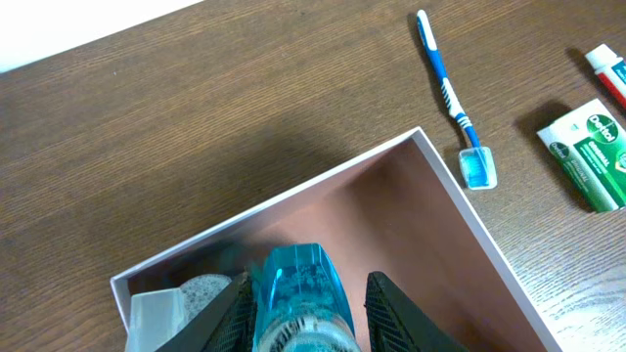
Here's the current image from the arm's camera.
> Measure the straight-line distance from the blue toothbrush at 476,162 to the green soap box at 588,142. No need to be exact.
10 centimeters
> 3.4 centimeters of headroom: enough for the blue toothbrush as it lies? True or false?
True
